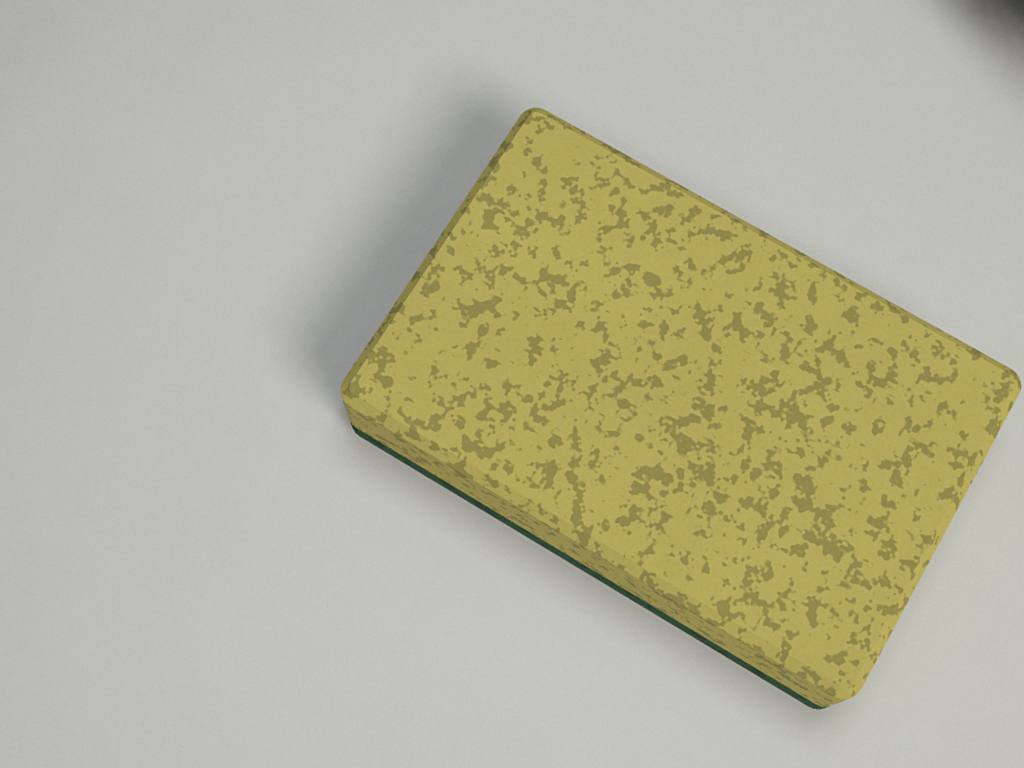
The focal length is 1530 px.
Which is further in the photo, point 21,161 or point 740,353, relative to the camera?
point 21,161

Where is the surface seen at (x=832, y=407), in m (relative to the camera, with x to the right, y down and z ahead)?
(0.062, 0.005, 0.297)

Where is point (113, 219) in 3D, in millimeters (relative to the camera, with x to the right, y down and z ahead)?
(-87, -36, 336)

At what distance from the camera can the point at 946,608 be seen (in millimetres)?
314

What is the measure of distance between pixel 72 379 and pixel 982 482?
0.633ft

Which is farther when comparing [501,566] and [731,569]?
[501,566]

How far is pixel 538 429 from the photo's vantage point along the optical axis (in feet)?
0.969

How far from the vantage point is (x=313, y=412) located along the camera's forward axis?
1.063 ft

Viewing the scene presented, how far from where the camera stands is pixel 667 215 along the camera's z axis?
0.308 metres

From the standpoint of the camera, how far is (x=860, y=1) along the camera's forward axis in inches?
13.89

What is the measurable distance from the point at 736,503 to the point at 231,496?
10.5cm

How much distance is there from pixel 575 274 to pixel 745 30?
0.085 metres

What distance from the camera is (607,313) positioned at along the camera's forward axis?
302mm

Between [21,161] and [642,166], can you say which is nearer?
[642,166]

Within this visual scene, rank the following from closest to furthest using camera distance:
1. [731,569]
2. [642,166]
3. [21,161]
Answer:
[731,569] → [642,166] → [21,161]

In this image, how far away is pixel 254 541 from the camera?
316mm

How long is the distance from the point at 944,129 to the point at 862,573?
4.43 inches

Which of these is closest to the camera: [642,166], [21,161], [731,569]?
[731,569]

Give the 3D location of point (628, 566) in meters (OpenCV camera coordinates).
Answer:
(0.022, 0.034, 0.289)

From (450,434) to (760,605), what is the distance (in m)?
0.067

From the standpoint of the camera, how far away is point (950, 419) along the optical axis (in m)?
0.297

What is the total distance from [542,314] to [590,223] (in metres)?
0.022

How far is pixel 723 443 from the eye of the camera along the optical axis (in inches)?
11.61
